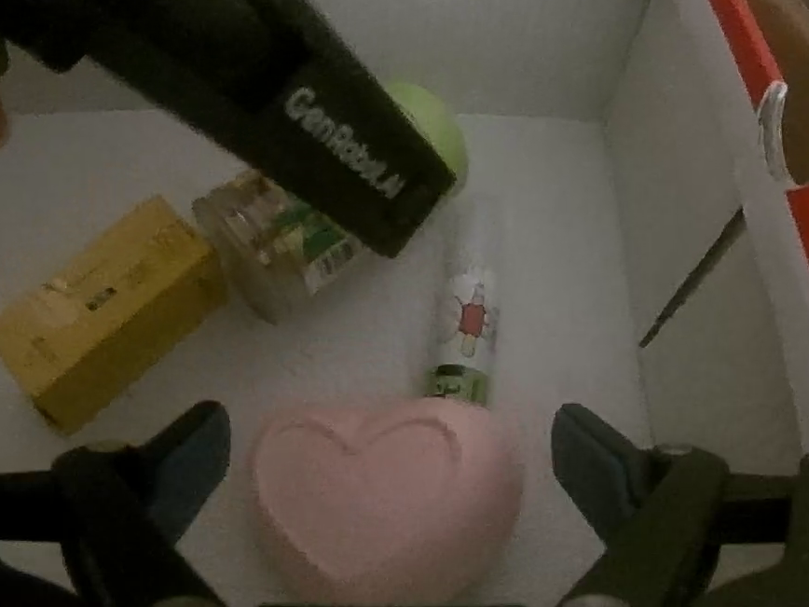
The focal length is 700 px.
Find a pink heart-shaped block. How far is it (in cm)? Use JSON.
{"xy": [388, 499], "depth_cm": 15.7}
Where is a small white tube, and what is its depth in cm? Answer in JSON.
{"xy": [467, 317], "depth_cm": 20.3}
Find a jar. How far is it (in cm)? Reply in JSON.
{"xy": [297, 238], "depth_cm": 19.0}
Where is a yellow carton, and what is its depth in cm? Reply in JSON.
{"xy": [111, 308], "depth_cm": 18.5}
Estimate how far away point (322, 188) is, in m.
0.09
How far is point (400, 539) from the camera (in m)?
0.15
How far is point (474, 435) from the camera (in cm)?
16.4
